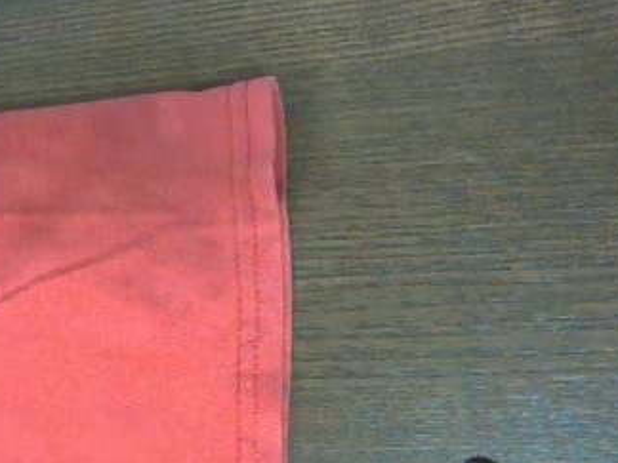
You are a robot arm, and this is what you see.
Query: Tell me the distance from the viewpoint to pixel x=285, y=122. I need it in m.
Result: Roughly 0.212 m.
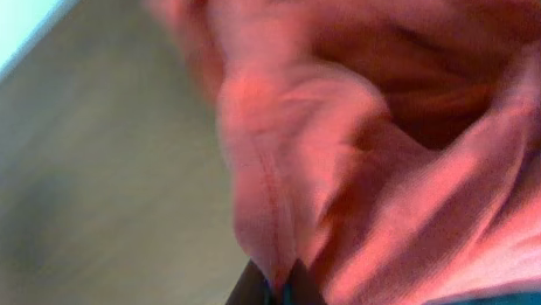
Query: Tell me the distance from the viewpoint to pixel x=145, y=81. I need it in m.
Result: Roughly 0.429 m.
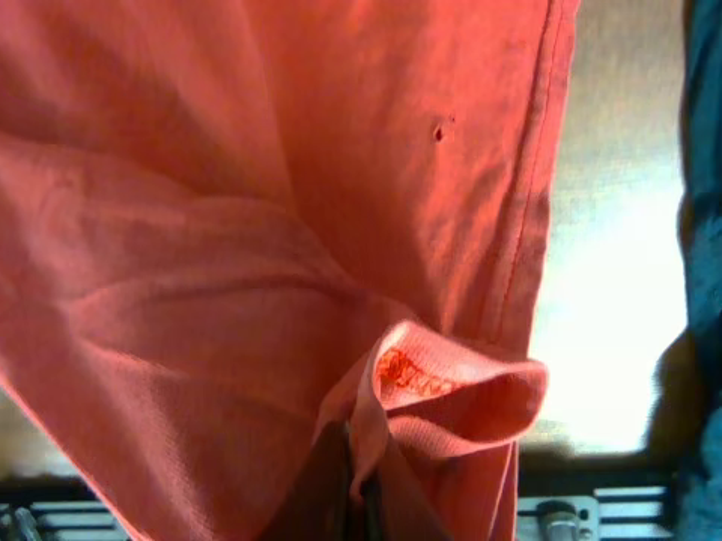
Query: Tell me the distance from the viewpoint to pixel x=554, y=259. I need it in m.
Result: Roughly 0.284 m.
